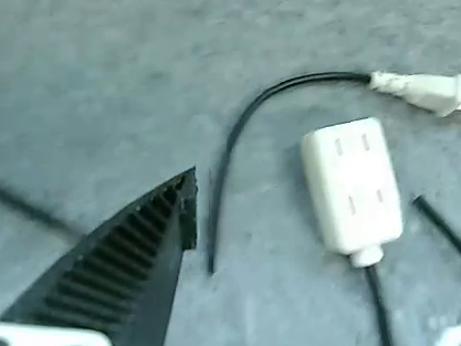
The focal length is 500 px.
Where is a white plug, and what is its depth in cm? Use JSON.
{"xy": [351, 177], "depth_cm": 20.4}
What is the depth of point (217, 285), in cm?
20.2
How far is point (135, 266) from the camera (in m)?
0.097
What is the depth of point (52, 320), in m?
0.082
